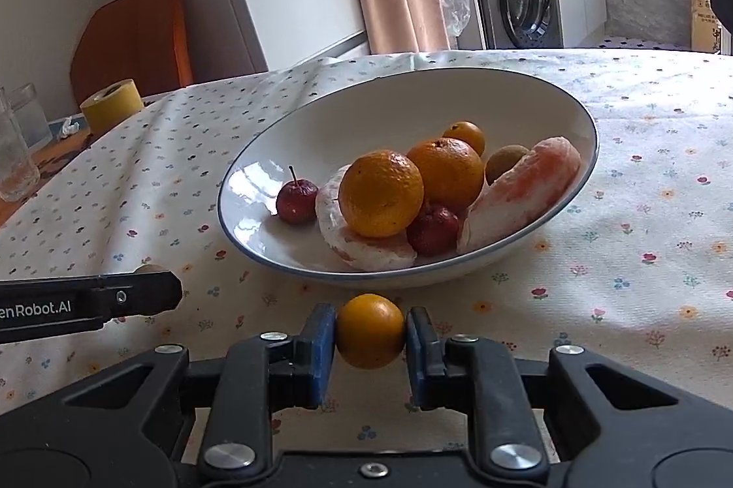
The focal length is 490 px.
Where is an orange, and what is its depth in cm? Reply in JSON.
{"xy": [383, 190], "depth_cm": 20.8}
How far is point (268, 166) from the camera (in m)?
0.297
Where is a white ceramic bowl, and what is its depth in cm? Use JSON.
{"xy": [397, 111], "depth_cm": 33.3}
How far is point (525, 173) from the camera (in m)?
0.202
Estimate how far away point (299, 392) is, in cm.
9.3
